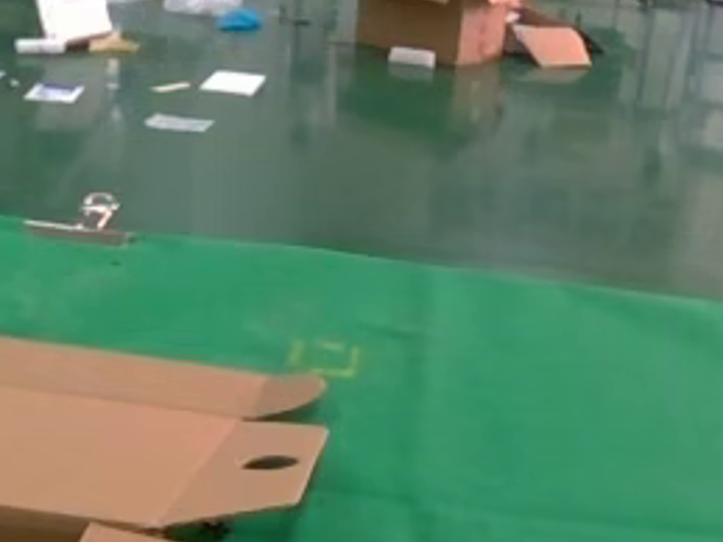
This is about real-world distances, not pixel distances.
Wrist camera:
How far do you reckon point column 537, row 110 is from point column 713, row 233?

around 3.5 feet

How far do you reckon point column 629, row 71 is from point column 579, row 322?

around 13.1 feet

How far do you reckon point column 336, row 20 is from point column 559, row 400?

around 14.5 feet

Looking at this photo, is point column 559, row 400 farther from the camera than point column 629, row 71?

no

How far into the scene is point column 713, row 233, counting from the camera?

around 10.1 feet

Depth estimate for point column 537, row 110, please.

around 13.0 feet

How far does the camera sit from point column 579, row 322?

around 2.3 feet

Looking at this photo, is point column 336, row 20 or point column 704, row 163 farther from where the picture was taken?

point column 336, row 20

